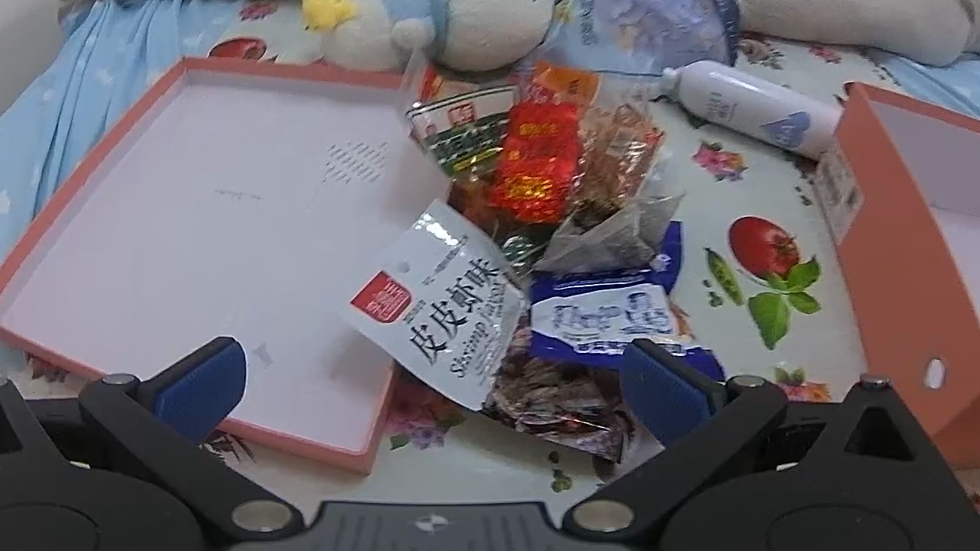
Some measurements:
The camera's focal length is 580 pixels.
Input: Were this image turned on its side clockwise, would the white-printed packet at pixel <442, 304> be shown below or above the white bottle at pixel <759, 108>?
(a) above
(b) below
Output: (a)
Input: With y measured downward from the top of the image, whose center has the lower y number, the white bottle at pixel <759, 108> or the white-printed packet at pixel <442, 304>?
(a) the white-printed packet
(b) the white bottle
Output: (b)
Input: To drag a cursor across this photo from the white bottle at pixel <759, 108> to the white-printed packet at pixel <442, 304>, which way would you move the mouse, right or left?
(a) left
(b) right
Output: (a)
